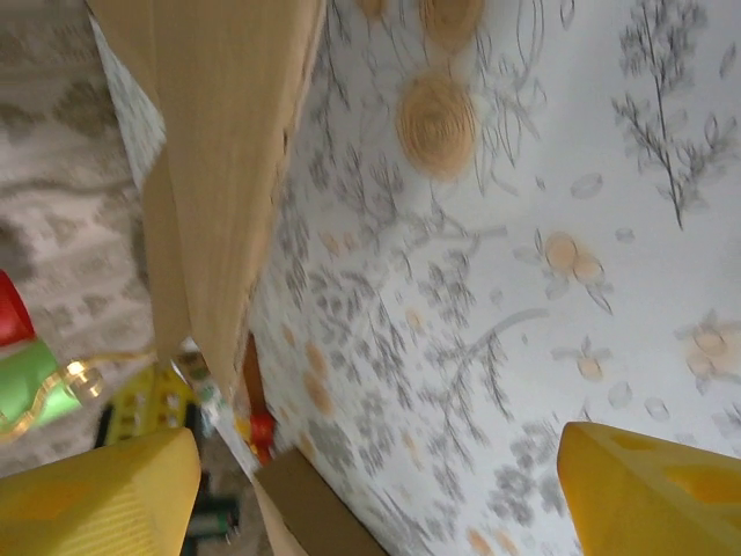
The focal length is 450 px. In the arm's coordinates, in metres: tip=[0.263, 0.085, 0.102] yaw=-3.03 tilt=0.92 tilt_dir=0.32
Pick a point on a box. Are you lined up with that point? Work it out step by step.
Box: at (307, 520)
Spot straight below the gripper: (606, 286)
Offset right in the image ≈ -0.163 m
Offset up in the image ≈ -0.336 m
Image right, in the arm's axes = (cos(yaw), sin(yaw)) = (cos(-3.03), sin(-3.03)) = (-0.994, -0.111)
Image up, in the arm's axes = (-sin(yaw), cos(yaw)) = (0.111, -0.994)
Move = offset right × image right + offset up × image up = -0.163 × (-0.994, -0.111) + (-0.336) × (0.111, -0.994) = (0.125, 0.352) m
New position = tip + move = (0.263, 0.085) + (0.125, 0.352) = (0.388, 0.437) m
Length of the move = √(0.125² + 0.352²) = 0.374 m
Lined up (within 0.02 m)? 0.374 ≥ 0.02, so no
